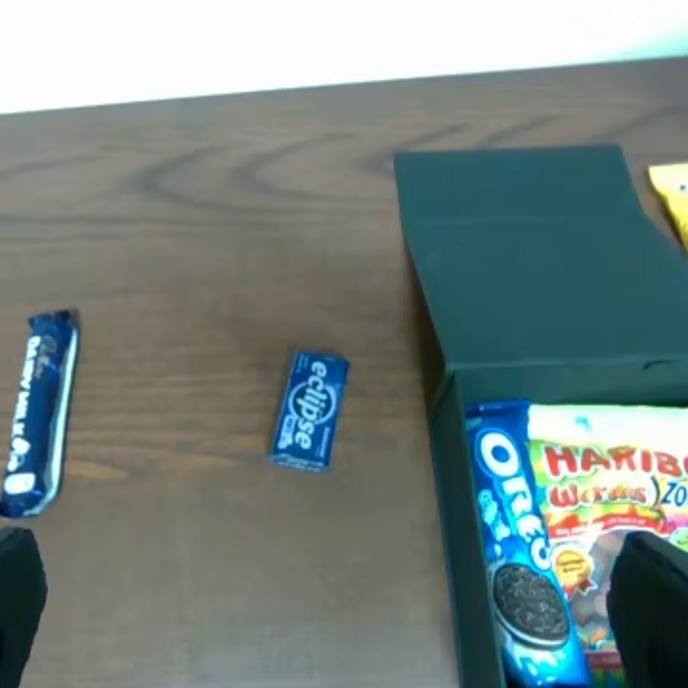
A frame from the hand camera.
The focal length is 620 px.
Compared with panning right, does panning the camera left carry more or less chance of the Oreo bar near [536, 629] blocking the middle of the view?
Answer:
less
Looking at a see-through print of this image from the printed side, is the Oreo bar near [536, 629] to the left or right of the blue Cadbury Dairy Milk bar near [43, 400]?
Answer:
right
